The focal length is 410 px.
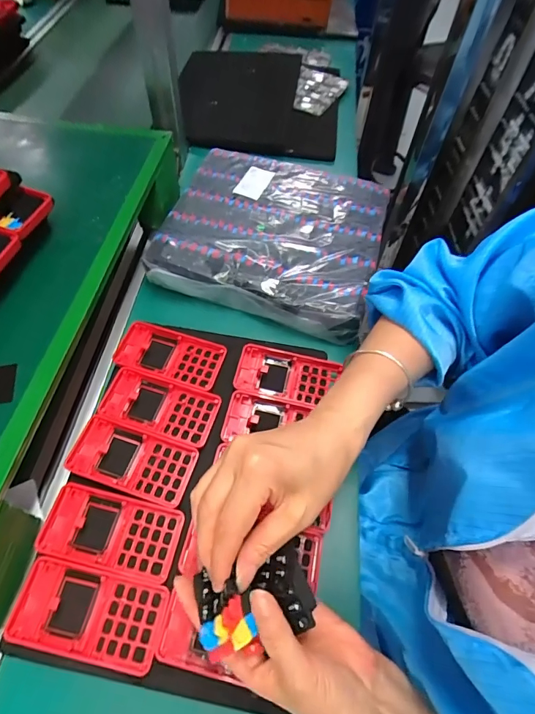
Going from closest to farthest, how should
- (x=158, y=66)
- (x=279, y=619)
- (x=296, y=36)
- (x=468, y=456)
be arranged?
(x=279, y=619) → (x=468, y=456) → (x=158, y=66) → (x=296, y=36)

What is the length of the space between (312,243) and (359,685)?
1.522 ft

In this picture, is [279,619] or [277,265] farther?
[277,265]

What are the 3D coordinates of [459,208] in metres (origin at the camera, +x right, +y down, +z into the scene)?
(0.392, -0.304, 0.845)

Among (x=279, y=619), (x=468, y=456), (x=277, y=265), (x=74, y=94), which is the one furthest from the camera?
(x=74, y=94)

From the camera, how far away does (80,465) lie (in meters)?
0.41

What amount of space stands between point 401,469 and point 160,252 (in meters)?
0.40

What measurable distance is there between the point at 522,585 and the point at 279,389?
0.923 ft

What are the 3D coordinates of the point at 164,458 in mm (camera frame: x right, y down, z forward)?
(-107, 104, 423)

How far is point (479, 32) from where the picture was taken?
0.61 meters

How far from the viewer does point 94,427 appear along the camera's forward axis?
42.6 centimetres

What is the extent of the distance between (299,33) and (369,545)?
1312 mm

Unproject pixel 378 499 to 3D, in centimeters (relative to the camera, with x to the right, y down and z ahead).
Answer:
(12.3, 15.9, 46.7)

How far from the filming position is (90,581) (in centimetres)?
36.3

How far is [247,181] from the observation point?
2.055 ft

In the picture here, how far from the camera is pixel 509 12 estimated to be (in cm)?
64.0

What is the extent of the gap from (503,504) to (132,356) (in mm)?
387

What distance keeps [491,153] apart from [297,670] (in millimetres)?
811

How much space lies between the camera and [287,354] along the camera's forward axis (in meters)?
0.49

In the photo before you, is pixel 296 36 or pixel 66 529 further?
pixel 296 36

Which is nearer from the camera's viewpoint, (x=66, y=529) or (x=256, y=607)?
(x=256, y=607)

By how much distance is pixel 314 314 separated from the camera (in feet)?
1.64

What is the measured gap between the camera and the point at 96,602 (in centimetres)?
35.3
